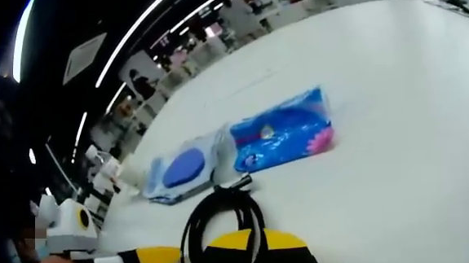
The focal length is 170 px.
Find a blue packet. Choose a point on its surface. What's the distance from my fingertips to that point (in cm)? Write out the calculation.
Where the fingertips would meet: pixel (266, 217), depth ≈ 12.8 cm
Blue packet: pixel (294, 129), depth ≈ 19.8 cm
Ahead = object depth - fingertip depth = 19.8 - 12.8 = 7.0 cm
Right of the fingertips ≈ 3.8 cm
Down from the fingertips ≈ -7.6 cm
Total distance = sqrt(ahead^2 + right^2 + down^2) = sqrt(7.0^2 + 3.8^2 + (-7.6)^2) = 11.0 cm
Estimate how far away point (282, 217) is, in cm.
15.1
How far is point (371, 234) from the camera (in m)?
0.097
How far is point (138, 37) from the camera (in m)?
3.016
